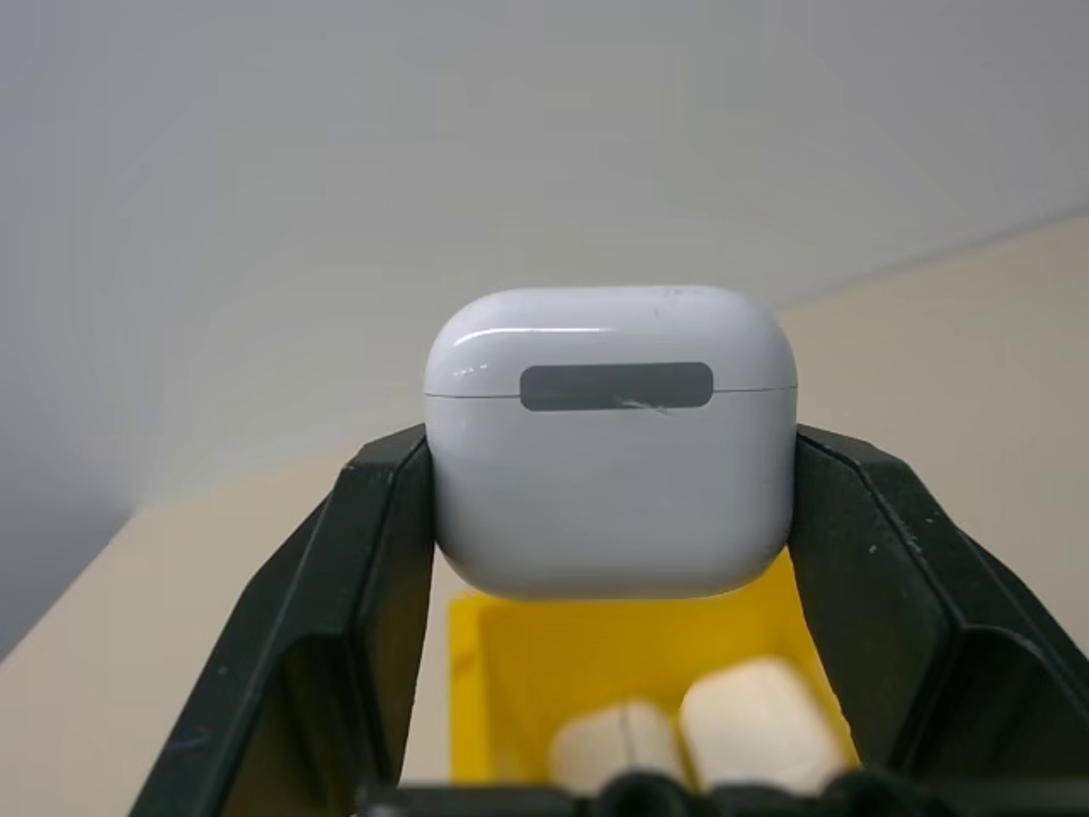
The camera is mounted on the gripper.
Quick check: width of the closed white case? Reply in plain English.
Probably around 4.8 cm.
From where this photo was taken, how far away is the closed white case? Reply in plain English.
Its depth is about 8.6 cm.
